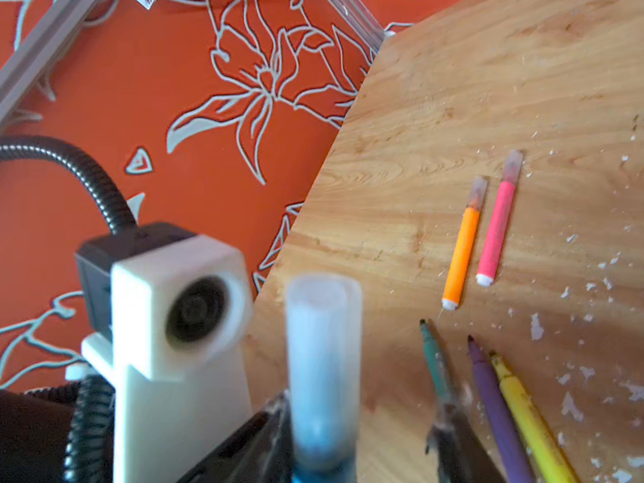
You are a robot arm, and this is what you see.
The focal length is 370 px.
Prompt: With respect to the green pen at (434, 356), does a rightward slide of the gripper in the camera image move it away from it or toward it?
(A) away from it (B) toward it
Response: B

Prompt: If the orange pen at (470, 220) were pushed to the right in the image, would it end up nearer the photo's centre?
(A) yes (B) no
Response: B

